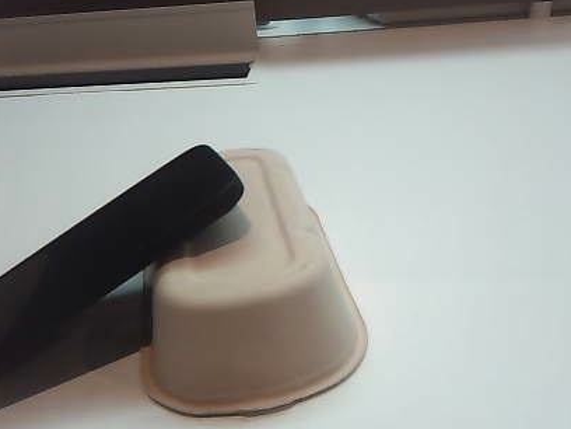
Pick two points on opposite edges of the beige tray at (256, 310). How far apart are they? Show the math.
Physical span: about 9.3 cm
Edges: (151, 326), (330, 247)
Span in the image = sqrt((330 - 151)^2 + (326 - 247)^2) = 196 px
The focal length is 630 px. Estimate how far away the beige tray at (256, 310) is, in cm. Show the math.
Depth = focal length * physical span / span in the image = 630 * 9.3 / 196 = 29.9 cm
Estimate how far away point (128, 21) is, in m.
0.74
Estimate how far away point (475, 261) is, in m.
0.37
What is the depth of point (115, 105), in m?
0.64
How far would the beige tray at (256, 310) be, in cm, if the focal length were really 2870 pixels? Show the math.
Depth = focal length * physical span / span in the image = 2870 * 9.3 / 196 = 136.2 cm
